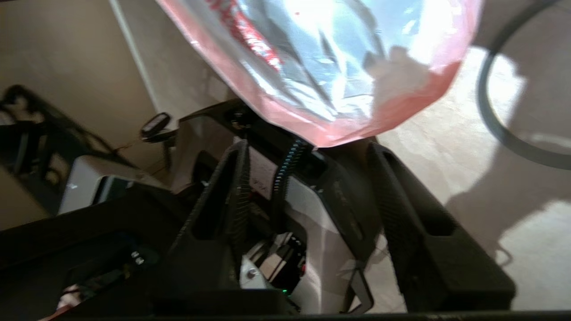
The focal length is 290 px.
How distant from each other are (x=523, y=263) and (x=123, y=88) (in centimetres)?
122.3

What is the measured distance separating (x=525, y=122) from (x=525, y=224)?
196mm

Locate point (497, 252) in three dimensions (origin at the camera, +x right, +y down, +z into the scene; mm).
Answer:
(417, 178, 559)

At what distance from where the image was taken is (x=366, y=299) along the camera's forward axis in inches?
21.44

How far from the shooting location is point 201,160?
1.897ft

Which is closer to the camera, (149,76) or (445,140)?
(445,140)

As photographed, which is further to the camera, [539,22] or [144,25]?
[144,25]

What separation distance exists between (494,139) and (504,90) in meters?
0.08

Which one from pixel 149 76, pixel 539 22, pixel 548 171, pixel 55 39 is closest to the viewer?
pixel 539 22

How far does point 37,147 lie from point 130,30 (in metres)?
0.65

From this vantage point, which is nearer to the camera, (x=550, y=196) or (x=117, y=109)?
(x=550, y=196)

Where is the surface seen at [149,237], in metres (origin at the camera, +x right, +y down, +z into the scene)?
(-0.162, 0.091, 0.341)

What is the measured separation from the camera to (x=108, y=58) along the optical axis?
93.9 cm

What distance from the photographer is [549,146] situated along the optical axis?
0.42 meters

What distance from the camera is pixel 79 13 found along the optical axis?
0.83 m

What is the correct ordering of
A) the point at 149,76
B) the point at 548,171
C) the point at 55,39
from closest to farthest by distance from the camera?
the point at 548,171, the point at 55,39, the point at 149,76

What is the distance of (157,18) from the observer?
83.2 cm

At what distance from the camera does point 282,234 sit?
1.814ft

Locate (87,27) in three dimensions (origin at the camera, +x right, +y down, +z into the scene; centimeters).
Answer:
(-59.9, -40.5, 86.0)

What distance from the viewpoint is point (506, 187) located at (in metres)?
0.49

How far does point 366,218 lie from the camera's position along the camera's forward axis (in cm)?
50.1

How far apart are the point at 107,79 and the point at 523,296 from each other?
4.184 ft

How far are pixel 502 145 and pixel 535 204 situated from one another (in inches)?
4.71
